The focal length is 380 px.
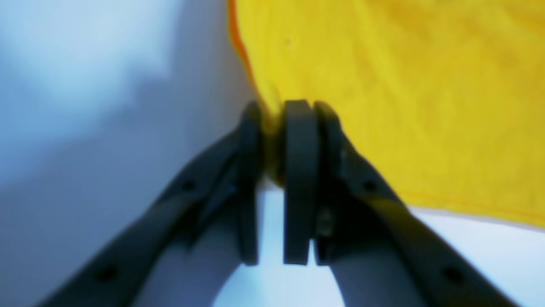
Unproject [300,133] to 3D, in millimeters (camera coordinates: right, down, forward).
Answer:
(7, -5, 96)

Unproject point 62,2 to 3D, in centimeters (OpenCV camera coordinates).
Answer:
(-6.9, -5.0, 12.8)

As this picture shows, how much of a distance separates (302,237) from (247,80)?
63 mm

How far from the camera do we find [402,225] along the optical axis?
7.3 cm

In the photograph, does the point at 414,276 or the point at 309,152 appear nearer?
the point at 414,276

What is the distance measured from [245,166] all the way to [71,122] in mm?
66

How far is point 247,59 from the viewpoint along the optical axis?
133 mm

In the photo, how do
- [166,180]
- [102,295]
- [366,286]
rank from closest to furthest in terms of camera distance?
1. [102,295]
2. [366,286]
3. [166,180]

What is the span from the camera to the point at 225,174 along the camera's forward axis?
0.092m

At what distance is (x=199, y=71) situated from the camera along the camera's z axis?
13.2 centimetres

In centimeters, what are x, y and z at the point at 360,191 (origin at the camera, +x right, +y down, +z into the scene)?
(2.0, 0.8, 8.4)

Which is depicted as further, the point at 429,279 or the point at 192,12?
the point at 192,12

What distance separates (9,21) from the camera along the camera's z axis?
0.409ft

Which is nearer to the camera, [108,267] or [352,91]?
[108,267]

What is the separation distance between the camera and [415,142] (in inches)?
5.89

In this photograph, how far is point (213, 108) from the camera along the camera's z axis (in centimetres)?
13.1

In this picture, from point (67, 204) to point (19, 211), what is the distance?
14 mm

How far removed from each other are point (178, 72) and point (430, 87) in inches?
3.90

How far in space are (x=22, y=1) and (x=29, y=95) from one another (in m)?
0.032

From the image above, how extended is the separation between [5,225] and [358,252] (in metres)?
0.103

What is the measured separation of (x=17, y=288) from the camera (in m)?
0.114

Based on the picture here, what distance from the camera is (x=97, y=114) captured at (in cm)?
12.4

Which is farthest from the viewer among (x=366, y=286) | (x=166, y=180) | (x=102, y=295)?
(x=166, y=180)
